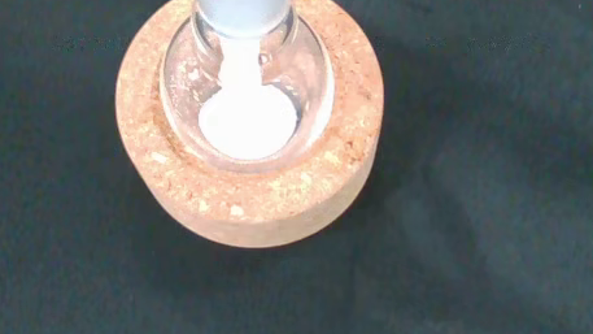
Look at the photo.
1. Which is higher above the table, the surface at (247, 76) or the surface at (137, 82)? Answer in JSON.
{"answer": "surface at (247, 76)"}
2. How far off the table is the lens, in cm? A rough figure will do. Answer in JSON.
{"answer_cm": 24}
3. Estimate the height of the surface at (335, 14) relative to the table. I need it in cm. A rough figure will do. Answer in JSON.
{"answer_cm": 3}
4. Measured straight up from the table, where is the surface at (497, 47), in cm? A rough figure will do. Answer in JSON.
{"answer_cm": 0}
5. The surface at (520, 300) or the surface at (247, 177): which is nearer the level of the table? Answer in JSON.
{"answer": "surface at (520, 300)"}
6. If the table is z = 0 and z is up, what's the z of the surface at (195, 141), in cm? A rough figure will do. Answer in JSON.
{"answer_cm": 3}
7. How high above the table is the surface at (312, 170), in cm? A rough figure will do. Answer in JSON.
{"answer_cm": 3}
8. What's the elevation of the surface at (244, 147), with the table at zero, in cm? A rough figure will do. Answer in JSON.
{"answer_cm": 3}
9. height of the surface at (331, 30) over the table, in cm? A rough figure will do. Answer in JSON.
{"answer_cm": 3}
